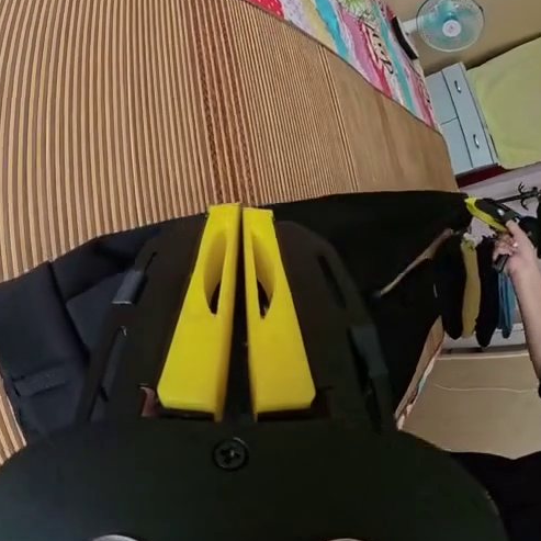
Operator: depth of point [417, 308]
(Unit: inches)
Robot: 30.1 inches.
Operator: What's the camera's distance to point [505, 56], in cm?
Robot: 175.8 centimeters.
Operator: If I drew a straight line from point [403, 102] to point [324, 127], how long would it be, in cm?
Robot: 75.4 centimeters.
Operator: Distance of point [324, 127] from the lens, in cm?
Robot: 51.7 centimeters.
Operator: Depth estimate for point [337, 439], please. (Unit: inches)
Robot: 2.2 inches.
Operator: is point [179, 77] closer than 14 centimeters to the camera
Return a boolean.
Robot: False
